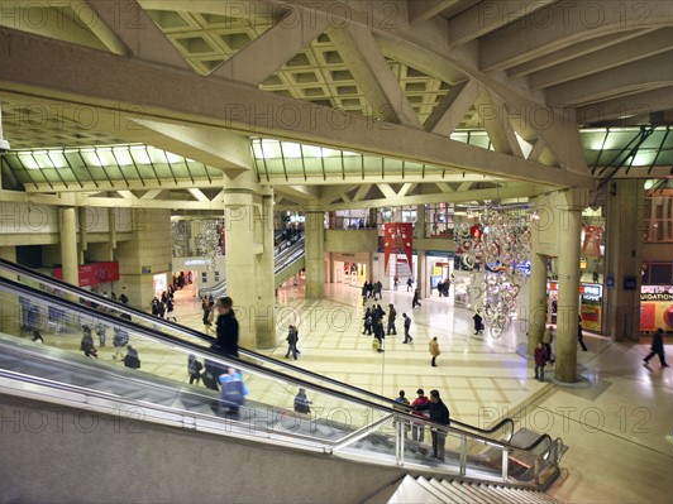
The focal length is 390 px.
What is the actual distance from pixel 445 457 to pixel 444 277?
22.5m

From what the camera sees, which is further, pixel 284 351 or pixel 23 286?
pixel 284 351

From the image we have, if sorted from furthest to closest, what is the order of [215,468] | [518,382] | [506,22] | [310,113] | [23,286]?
[518,382]
[506,22]
[310,113]
[215,468]
[23,286]

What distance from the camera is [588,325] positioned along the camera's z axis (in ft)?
50.8

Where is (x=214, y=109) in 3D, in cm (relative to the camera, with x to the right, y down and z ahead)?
(-97, -114, 313)

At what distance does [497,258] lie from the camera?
37.6 ft

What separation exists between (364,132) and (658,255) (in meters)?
16.1

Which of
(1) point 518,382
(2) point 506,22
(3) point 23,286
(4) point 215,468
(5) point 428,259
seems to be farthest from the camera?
(5) point 428,259

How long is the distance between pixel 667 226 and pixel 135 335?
18526mm

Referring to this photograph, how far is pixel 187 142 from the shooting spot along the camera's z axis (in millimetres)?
7546

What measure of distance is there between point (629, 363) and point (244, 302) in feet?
39.4

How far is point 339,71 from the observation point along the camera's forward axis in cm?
770

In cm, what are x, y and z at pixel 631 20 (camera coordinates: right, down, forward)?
(337, -264, 431)

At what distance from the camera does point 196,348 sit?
2963mm

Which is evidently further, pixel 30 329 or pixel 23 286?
pixel 30 329

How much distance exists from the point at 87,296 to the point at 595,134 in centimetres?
1266

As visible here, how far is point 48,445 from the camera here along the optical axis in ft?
6.88

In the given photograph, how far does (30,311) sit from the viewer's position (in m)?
2.77

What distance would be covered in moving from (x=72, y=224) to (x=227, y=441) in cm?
1864

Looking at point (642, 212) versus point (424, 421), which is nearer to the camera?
point (424, 421)

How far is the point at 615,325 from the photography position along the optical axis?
46.9 ft

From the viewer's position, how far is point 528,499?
4.86m

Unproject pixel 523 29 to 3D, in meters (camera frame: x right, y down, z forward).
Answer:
(2.54, -3.03, 5.20)
